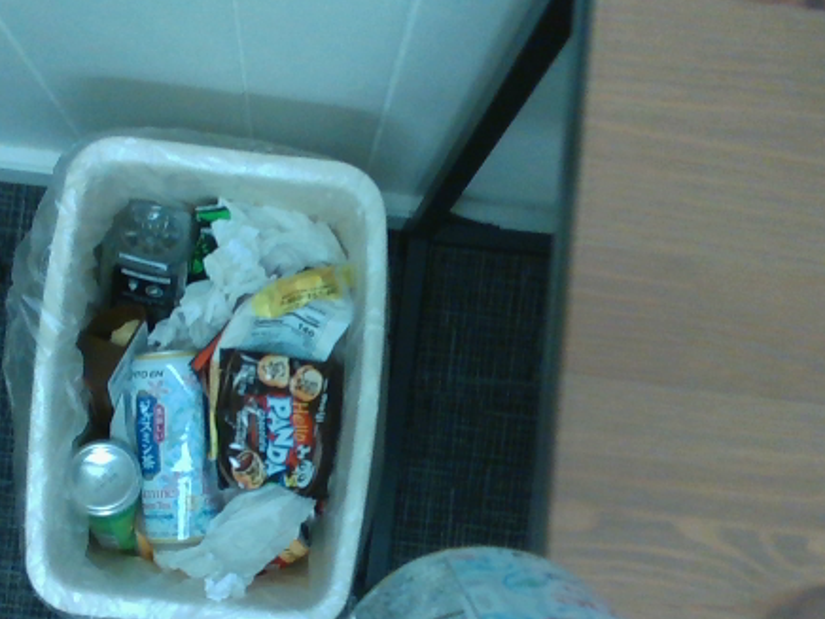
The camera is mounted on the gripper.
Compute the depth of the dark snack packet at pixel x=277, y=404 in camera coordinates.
79 cm

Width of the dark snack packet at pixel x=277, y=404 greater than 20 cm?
no

